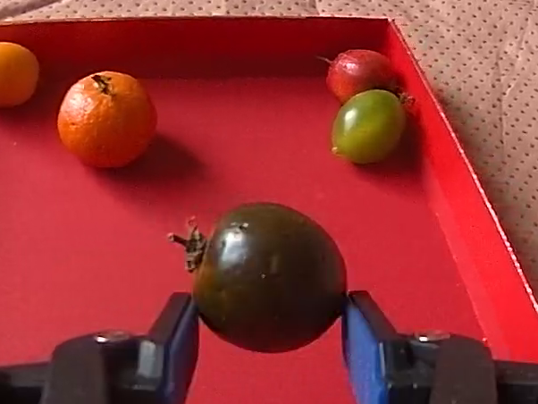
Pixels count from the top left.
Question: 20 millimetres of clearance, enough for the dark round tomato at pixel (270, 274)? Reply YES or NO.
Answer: NO.

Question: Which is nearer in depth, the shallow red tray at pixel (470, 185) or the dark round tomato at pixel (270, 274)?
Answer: The dark round tomato.

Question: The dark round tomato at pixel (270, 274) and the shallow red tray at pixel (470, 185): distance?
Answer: 128 millimetres.

